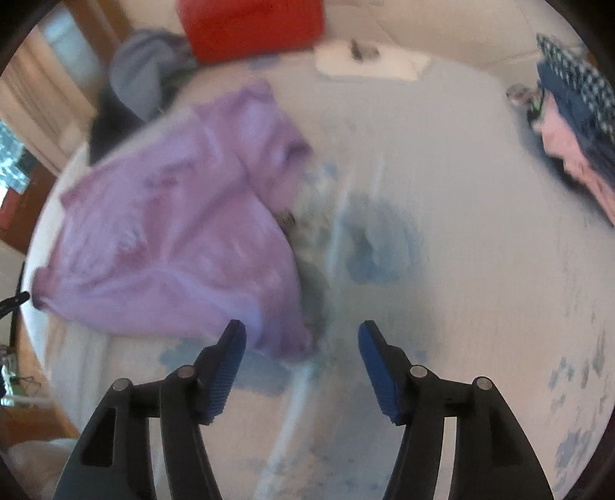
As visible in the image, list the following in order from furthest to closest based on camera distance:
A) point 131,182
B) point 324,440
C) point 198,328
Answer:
point 131,182 > point 198,328 > point 324,440

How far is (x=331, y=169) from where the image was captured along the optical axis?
212mm

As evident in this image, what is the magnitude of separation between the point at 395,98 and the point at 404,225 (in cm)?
20.1

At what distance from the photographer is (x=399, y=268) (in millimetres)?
169

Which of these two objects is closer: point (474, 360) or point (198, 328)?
point (474, 360)

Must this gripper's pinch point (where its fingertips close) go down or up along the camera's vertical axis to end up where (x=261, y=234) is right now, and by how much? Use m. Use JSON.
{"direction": "up", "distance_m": 0.058}

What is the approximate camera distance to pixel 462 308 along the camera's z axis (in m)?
0.149

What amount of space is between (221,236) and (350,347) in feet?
0.449

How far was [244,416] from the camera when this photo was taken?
0.479ft

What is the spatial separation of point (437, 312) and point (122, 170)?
0.464m

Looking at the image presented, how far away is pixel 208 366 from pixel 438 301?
15.7cm

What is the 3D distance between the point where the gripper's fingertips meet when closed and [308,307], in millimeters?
41

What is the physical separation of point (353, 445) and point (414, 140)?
0.286 m

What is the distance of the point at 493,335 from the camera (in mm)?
136

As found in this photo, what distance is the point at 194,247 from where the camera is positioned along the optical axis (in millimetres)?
194

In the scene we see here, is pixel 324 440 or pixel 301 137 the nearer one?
pixel 324 440

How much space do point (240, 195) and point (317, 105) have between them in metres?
0.161

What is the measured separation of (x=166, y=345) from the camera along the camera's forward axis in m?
0.175

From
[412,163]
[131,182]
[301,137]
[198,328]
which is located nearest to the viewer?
[198,328]

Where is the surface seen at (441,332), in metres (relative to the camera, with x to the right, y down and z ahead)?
(0.100, 0.053, 0.147)

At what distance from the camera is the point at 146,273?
7.82 inches

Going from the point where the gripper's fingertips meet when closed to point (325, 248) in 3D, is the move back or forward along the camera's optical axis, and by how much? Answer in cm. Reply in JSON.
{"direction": "forward", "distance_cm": 5.5}

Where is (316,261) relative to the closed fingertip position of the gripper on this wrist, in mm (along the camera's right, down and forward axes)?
(8, -36, 52)

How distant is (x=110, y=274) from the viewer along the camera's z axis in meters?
0.213

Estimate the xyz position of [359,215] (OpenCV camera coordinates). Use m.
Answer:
(0.046, -0.037, 0.190)

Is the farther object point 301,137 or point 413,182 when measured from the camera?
point 301,137

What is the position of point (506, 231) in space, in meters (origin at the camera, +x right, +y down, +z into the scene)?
(0.191, -0.027, 0.162)
